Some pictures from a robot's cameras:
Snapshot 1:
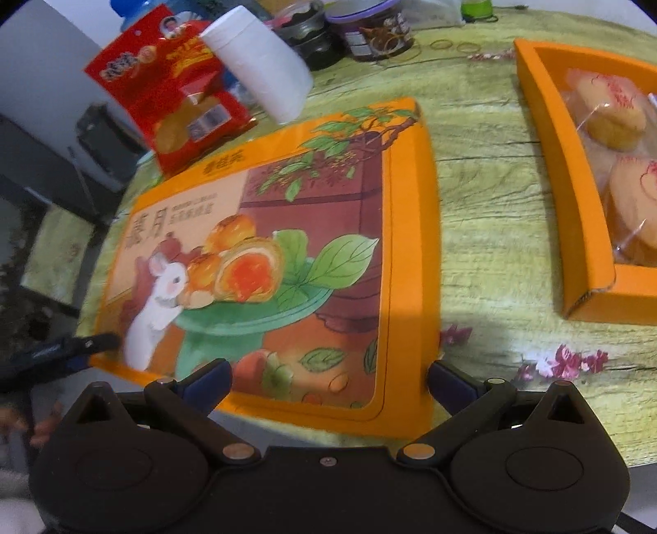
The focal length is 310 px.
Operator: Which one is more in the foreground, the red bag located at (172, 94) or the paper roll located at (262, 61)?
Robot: the paper roll
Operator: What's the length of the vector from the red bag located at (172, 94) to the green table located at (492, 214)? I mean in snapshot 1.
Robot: approximately 434 millimetres
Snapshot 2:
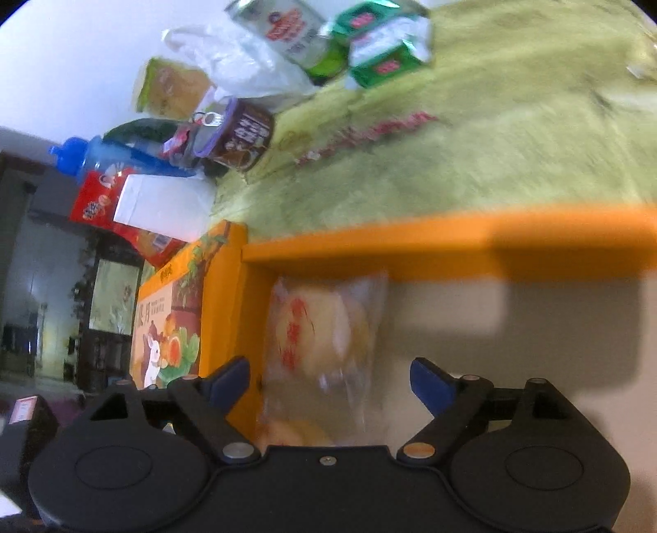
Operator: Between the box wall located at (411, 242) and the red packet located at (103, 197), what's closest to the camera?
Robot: the box wall
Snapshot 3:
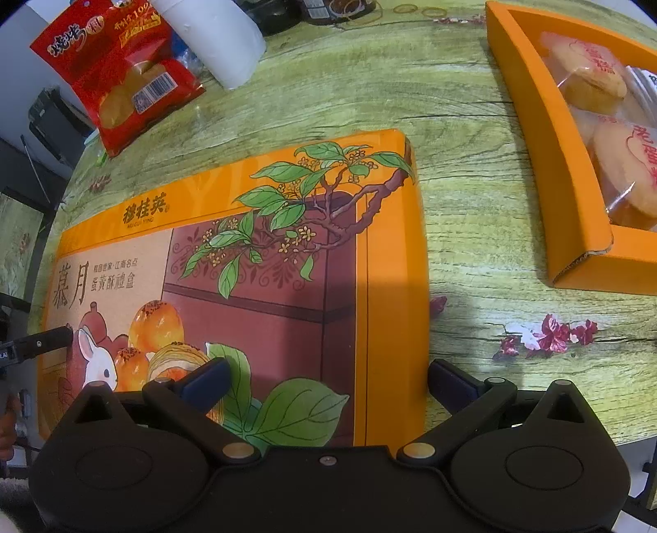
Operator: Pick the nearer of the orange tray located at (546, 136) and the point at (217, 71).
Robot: the orange tray located at (546, 136)
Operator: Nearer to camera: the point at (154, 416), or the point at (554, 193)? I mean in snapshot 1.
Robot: the point at (154, 416)
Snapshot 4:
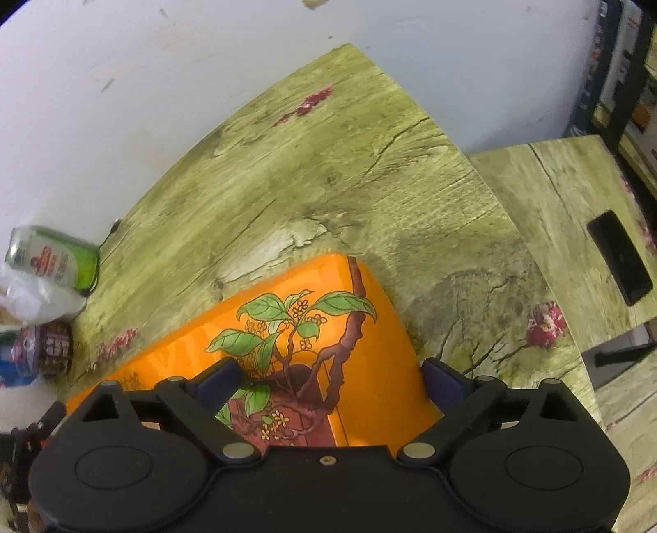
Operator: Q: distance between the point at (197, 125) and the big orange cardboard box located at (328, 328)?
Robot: approximately 324 millimetres
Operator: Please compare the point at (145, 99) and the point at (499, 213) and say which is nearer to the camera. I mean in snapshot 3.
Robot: the point at (499, 213)
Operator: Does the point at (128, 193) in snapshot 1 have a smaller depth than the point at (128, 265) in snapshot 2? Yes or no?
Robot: yes
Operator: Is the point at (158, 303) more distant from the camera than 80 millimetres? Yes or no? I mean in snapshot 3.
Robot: yes
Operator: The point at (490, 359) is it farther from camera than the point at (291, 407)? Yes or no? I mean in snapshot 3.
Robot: yes
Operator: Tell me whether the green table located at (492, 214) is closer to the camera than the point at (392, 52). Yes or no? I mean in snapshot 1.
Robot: yes
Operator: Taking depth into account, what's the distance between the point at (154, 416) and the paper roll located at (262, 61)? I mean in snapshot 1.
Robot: approximately 350 millimetres
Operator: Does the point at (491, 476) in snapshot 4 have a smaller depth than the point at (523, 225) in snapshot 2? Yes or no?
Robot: yes
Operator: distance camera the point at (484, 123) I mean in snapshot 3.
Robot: approximately 180 millimetres
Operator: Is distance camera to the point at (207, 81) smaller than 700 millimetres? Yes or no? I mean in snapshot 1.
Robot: yes
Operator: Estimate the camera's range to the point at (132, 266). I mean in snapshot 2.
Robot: approximately 1126 millimetres
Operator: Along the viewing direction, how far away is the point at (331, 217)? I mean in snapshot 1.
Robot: approximately 178 millimetres
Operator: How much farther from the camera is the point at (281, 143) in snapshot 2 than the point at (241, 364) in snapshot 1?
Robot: 202 millimetres
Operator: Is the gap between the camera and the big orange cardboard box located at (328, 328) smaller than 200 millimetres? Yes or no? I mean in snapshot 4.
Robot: yes
